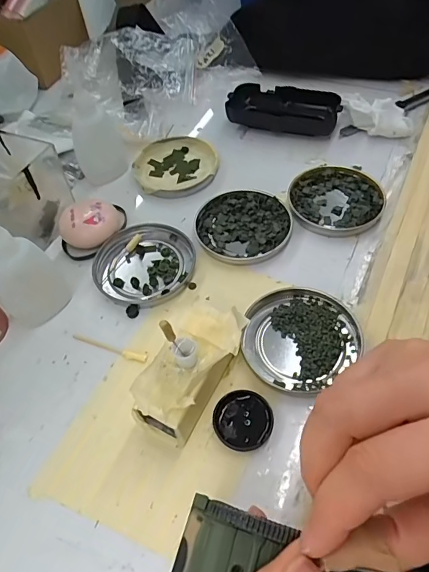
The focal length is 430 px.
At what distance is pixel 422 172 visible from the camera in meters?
0.38

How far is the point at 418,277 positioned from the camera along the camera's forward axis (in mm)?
318

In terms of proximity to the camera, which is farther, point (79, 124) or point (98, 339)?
point (79, 124)

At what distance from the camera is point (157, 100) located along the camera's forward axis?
46.9 cm

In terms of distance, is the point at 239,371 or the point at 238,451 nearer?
the point at 238,451

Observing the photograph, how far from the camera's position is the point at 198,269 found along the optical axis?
0.34 meters

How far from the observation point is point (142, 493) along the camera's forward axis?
24.6 cm

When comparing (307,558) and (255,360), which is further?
(255,360)

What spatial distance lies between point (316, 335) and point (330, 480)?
14.6 centimetres

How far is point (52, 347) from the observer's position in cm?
30.8

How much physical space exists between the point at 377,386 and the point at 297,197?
250 mm

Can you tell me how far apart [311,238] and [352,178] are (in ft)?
0.26

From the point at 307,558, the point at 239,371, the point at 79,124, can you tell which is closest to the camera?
the point at 307,558

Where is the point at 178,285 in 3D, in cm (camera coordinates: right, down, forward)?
(-2.8, -0.1, 33.3)

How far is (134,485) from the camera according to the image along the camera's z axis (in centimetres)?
24.9

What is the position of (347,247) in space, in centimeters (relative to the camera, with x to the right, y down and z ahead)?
(10.6, -3.1, 34.4)

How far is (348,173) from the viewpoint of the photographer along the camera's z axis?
38.6 cm

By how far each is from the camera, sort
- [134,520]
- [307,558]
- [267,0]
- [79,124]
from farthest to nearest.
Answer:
[267,0]
[79,124]
[134,520]
[307,558]

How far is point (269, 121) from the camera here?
428 mm

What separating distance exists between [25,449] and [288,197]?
0.27m

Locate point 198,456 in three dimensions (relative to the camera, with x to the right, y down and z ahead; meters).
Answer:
(-0.010, 0.101, 0.255)

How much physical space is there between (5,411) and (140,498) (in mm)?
109
